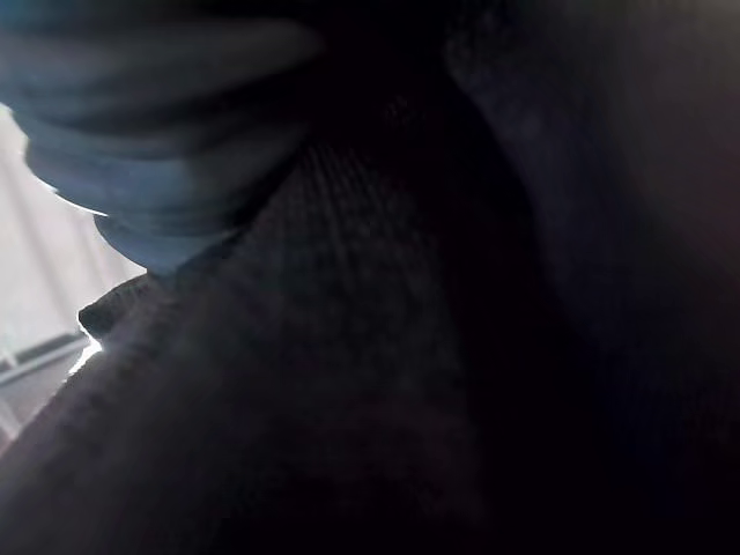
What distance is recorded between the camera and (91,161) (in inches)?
2.43

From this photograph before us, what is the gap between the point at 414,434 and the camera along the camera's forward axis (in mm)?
44

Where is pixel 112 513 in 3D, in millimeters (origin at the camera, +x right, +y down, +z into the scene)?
(-23, 21, 35)

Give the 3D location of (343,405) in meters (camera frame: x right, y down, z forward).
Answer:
(-0.001, 0.014, 0.045)

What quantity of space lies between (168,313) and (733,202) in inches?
2.74

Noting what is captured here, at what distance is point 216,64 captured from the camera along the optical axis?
0.05m

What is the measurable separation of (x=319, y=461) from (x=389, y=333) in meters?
0.02

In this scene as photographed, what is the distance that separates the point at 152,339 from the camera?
0.158 ft

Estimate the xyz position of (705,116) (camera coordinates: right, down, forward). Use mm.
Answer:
(40, -20, 40)

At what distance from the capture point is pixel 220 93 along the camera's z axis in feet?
0.18

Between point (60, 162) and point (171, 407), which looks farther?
point (60, 162)

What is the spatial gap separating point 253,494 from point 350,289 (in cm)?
2.7

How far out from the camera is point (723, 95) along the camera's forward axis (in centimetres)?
3.9

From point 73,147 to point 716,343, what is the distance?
93 mm

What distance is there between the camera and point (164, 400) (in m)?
0.04

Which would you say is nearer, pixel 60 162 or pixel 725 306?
pixel 725 306

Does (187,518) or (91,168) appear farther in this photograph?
(91,168)

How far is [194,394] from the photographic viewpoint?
0.143ft

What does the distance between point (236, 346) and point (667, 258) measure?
0.05m

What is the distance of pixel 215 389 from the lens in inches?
1.74
